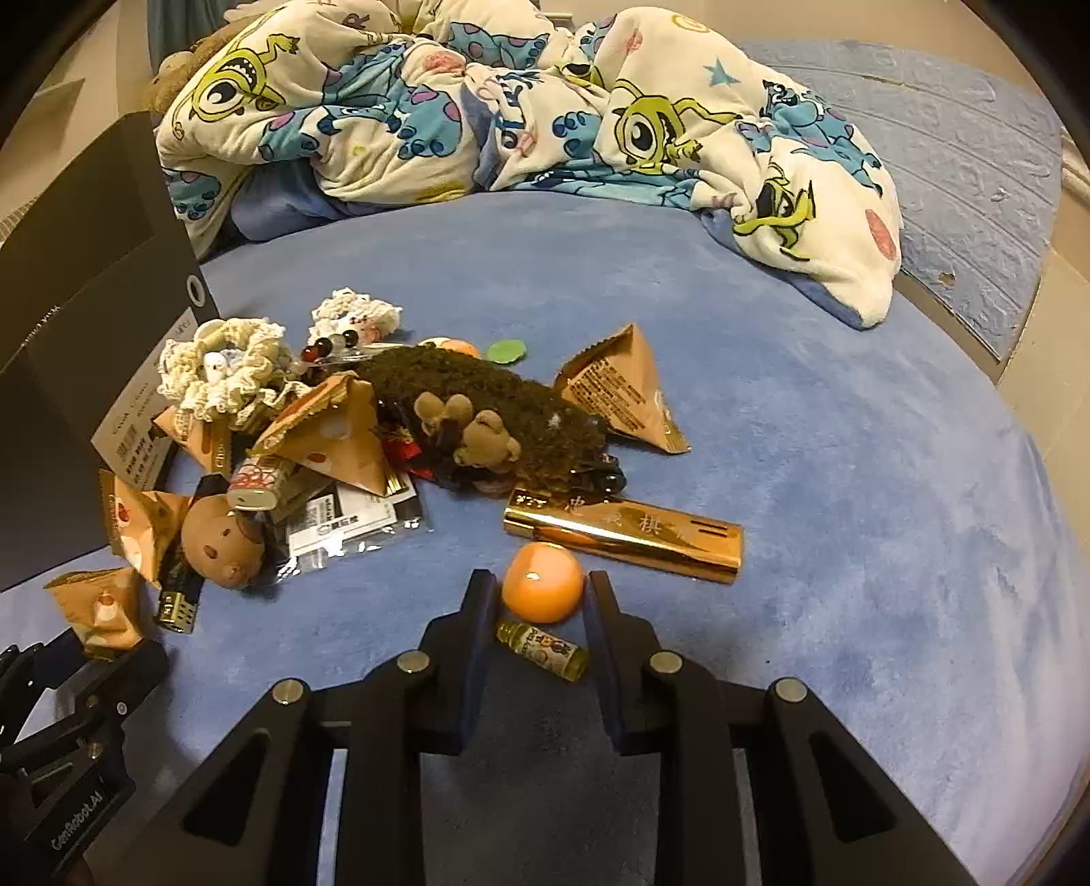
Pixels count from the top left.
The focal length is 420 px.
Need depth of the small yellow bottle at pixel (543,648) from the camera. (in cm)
Around 11 centimetres.
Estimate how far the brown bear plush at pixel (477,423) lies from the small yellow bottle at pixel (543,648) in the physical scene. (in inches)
Best guess: 3 inches.
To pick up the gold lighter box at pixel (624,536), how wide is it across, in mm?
About 20 millimetres across.
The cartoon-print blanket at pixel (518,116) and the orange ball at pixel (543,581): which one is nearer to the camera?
Going with the orange ball.
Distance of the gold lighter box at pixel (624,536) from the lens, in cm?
That's 13 centimetres.
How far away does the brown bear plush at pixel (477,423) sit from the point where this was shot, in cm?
Looks like 12 centimetres.
